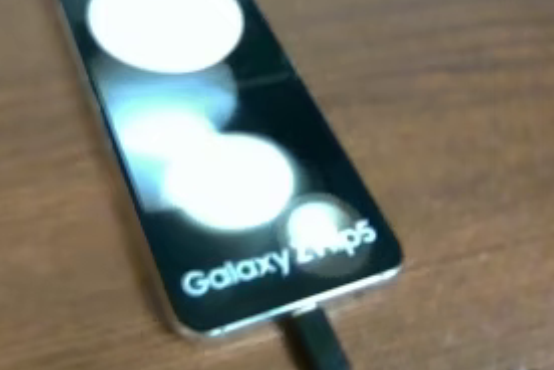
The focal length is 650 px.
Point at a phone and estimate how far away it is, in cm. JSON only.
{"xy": [269, 238], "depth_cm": 18.8}
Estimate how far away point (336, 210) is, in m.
0.20
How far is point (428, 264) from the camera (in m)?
0.20
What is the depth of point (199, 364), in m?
0.17
